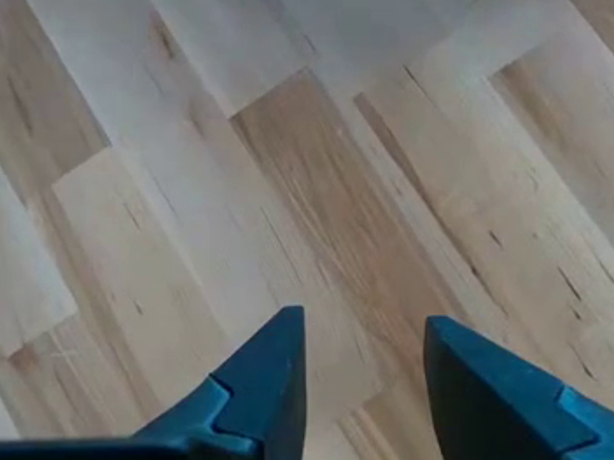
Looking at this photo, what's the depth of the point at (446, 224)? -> Approx. 8.2 in
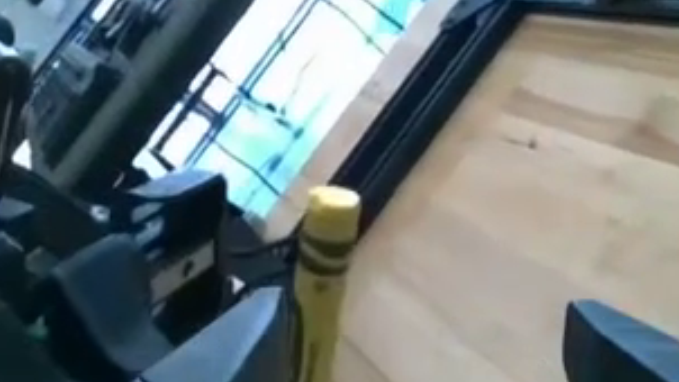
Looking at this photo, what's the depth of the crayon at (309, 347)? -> Approx. 4.9 in
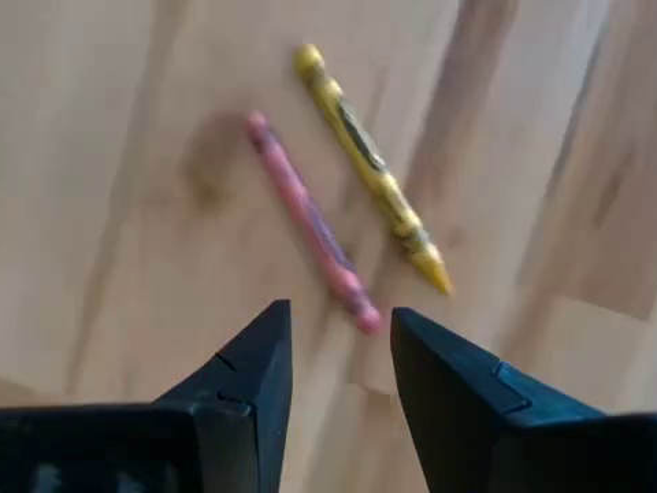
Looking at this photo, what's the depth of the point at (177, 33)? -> Approx. 5.9 in
